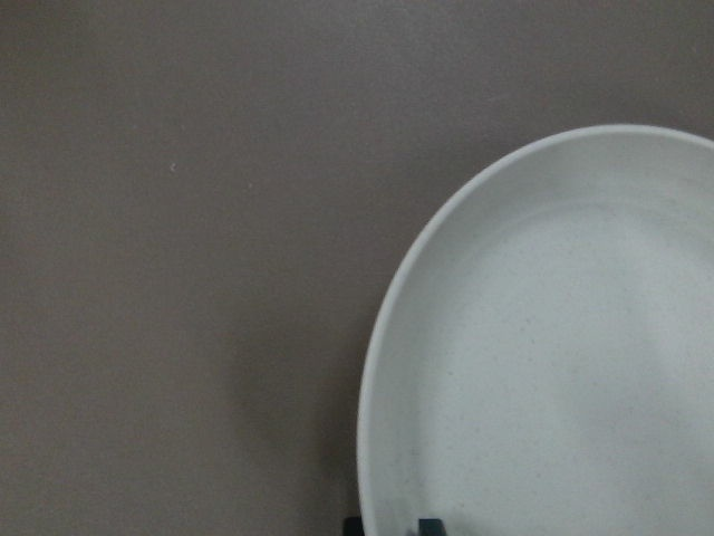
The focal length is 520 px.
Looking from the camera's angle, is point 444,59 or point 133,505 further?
point 444,59

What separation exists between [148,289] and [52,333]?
2.9cm

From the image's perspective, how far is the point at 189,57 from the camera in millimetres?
171

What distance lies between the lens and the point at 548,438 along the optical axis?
0.574ft

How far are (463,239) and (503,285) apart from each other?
0.93 inches

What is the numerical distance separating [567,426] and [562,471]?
0.015 meters

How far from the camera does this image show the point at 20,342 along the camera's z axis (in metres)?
0.148

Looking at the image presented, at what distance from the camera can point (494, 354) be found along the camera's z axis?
0.175 metres

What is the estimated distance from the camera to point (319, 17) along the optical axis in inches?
7.20

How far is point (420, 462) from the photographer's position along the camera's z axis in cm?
16.3

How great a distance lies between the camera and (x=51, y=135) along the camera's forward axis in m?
0.158

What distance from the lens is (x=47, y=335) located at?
150 mm

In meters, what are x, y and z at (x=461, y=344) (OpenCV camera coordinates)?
(0.035, 0.024, 0.173)

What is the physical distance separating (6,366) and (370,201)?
0.120m

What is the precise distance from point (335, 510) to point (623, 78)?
19.4 cm

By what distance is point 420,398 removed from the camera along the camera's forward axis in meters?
0.166

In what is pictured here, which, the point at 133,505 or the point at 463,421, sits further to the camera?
the point at 463,421

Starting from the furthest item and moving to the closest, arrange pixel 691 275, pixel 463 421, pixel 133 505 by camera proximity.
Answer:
1. pixel 691 275
2. pixel 463 421
3. pixel 133 505

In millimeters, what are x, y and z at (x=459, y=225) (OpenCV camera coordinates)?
(32, -15, 166)

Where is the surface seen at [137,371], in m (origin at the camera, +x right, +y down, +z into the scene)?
(-0.065, 0.030, 0.154)

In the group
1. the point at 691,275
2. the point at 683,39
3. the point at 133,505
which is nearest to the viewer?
the point at 133,505

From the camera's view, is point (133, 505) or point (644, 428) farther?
point (644, 428)

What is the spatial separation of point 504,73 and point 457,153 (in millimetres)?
39
